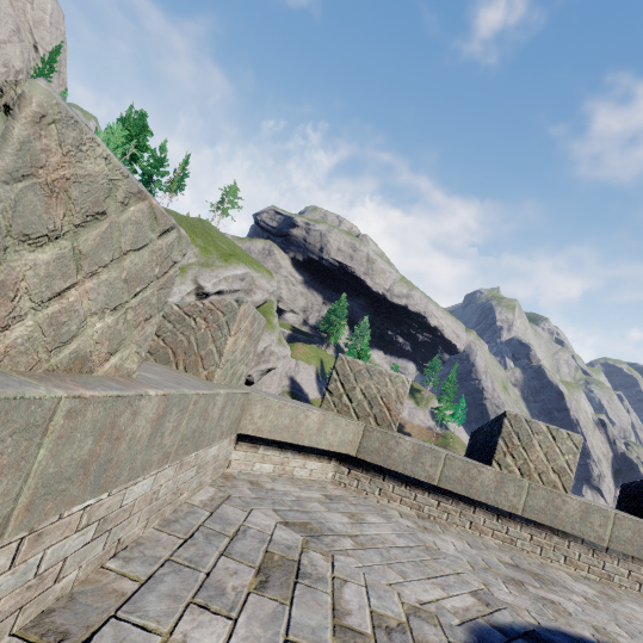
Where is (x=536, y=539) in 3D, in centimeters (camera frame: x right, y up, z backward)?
(333, -340, -576)

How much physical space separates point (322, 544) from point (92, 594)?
207cm

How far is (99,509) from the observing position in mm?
1930

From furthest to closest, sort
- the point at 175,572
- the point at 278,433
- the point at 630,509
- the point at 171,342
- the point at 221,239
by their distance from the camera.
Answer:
1. the point at 221,239
2. the point at 630,509
3. the point at 278,433
4. the point at 171,342
5. the point at 175,572

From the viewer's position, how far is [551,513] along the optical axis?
18.8 ft

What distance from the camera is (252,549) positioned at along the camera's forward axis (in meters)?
2.91

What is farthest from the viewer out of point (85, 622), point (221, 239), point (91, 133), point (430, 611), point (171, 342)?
point (221, 239)

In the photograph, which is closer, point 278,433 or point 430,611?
point 430,611

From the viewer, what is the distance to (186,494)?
3.38 meters

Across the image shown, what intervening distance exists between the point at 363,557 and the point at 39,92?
390 centimetres

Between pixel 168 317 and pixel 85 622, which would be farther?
pixel 168 317

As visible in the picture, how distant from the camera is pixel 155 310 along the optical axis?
239cm

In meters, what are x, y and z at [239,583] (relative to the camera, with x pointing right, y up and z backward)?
(-0.54, -1.73, -2.43)

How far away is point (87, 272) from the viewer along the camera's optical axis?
1.72m

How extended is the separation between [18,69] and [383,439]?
71585mm

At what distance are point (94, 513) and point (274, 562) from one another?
1558mm

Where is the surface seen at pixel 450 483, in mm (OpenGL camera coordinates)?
(2015, -2557, -5860)

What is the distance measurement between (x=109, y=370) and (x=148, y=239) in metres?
0.75

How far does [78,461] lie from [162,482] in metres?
1.25

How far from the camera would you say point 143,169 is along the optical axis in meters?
46.0

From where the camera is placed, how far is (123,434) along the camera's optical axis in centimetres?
189

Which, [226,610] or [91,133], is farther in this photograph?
[226,610]

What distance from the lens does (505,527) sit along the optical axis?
5.81 metres
